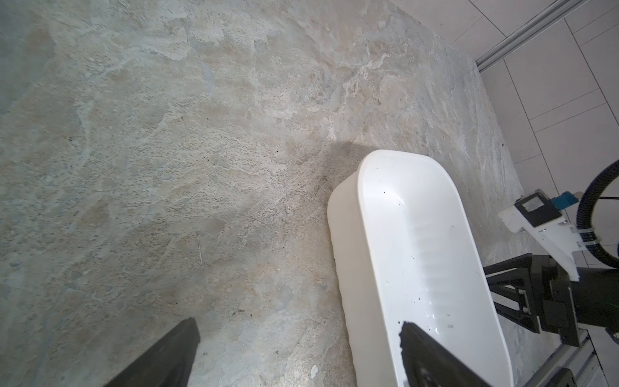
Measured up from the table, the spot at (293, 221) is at 0 cm.
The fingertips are 10 cm off the table.
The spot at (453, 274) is 4 cm above the table.
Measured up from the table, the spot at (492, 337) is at 6 cm.
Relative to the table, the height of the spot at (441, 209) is 5 cm.
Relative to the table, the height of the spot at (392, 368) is 7 cm.
